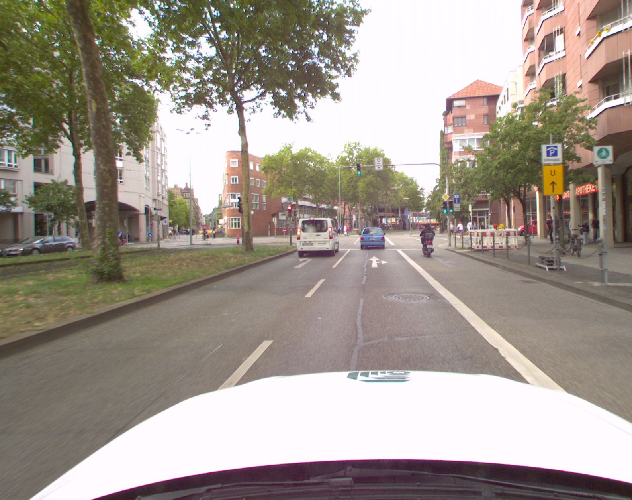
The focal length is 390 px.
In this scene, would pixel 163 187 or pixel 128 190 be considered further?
pixel 163 187

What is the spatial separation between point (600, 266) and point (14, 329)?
13.8 metres

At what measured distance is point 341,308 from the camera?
24.4ft

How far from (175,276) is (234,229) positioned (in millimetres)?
72216

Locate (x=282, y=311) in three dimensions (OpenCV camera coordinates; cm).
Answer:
(-55, 110, 737)

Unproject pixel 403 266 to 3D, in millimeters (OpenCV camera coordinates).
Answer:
(3266, 610, 13922)

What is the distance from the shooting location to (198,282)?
34.8 ft

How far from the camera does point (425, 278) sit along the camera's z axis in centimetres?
1077

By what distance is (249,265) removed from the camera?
48.8 feet

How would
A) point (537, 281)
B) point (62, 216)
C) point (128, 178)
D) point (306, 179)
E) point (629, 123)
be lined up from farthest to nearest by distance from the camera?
point (306, 179), point (128, 178), point (62, 216), point (629, 123), point (537, 281)

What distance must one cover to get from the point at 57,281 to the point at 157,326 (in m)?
5.02

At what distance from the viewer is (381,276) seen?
11.5 m

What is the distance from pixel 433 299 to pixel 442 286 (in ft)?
5.50

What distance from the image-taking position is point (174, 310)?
25.7 feet

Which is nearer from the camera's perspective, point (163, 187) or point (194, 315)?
point (194, 315)

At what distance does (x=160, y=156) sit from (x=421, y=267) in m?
67.1

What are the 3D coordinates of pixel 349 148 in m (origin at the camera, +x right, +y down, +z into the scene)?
(6.38, -17.92, 68.32)

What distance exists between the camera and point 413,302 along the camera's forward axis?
760 cm

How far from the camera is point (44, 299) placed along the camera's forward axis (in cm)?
854

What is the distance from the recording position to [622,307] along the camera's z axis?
634 centimetres

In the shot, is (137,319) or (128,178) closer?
(137,319)

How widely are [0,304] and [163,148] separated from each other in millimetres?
75474

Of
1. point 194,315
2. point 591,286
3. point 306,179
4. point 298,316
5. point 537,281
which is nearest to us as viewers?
point 298,316
